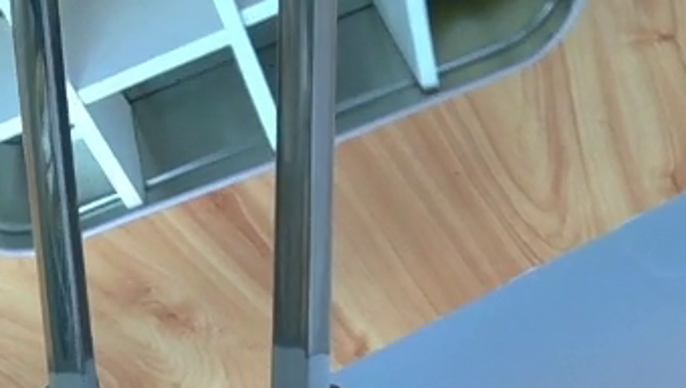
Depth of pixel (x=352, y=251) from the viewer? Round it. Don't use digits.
fifteen inches
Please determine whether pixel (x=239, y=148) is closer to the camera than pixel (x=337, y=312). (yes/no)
yes
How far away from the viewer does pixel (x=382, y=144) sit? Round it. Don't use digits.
thirteen inches
